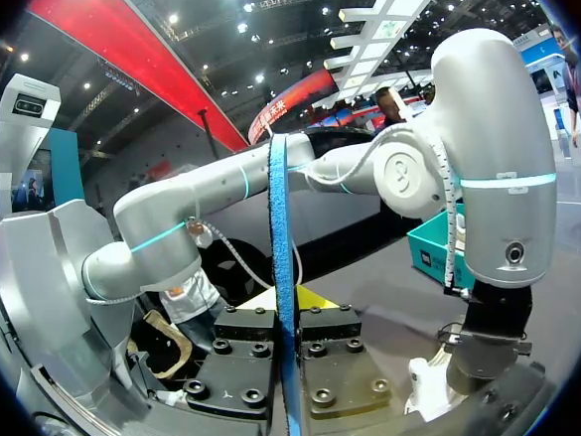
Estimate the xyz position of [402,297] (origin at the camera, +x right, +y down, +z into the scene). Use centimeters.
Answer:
(35.9, 25.7, 57.2)

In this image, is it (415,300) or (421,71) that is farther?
(421,71)

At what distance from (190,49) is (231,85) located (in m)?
2.00

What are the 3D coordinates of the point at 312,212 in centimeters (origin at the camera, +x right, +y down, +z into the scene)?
(27.4, -7.6, 263.9)

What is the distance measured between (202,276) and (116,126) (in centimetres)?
639.8

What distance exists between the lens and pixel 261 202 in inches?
102.43

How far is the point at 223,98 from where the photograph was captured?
579.0 centimetres

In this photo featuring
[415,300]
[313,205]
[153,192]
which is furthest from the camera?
[313,205]

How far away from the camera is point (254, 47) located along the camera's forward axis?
13.793ft

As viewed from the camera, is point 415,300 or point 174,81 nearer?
point 415,300

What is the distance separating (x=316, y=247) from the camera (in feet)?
8.88

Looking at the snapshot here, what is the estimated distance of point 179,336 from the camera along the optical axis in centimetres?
148.1

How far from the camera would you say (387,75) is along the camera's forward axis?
5790 millimetres

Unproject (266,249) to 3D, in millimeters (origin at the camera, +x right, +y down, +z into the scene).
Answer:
(-306, 409, 2682)

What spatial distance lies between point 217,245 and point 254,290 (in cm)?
80.0

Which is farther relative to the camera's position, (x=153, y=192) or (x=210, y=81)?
(x=210, y=81)

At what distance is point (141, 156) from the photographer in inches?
211.28

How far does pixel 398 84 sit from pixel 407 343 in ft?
27.87

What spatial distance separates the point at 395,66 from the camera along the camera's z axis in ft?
18.22

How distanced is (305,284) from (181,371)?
4.449ft

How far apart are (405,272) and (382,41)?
7367 millimetres

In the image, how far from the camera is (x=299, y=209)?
2628 millimetres

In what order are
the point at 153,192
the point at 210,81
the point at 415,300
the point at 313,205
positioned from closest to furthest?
the point at 153,192 → the point at 415,300 → the point at 313,205 → the point at 210,81
